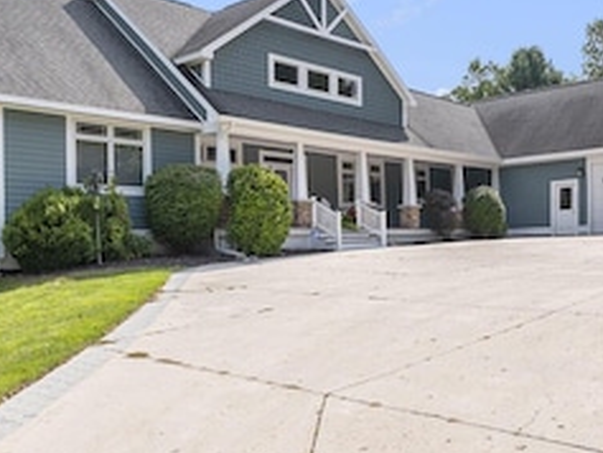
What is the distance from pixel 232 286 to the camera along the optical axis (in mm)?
11311

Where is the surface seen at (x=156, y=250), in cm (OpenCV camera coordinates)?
(-289, 48, 1603)

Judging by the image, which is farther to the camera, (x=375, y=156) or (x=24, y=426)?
(x=375, y=156)

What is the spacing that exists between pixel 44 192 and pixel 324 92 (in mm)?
8680

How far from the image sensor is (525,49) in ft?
131

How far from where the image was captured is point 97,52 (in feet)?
59.2

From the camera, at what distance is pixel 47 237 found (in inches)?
565

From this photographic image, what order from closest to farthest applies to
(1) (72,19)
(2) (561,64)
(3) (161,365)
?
(3) (161,365) < (1) (72,19) < (2) (561,64)

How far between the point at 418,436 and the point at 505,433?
513 millimetres

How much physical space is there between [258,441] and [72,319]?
5.20 m

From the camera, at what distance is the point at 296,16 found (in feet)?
65.7

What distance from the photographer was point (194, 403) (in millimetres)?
5455

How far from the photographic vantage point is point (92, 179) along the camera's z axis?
15311 mm

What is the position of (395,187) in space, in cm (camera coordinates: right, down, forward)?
(327, -134, 2354)

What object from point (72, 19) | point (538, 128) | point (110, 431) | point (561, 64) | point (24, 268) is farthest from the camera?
point (561, 64)

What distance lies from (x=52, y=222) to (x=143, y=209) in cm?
228

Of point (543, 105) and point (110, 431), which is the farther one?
point (543, 105)

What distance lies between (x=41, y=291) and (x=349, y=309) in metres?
6.09

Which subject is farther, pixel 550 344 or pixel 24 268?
pixel 24 268

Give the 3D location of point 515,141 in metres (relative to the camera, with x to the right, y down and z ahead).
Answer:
(8.03, -3.19, 25.32)

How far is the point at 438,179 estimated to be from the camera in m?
24.4

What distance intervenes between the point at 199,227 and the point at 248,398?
10.6 meters

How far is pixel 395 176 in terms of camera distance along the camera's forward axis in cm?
2359
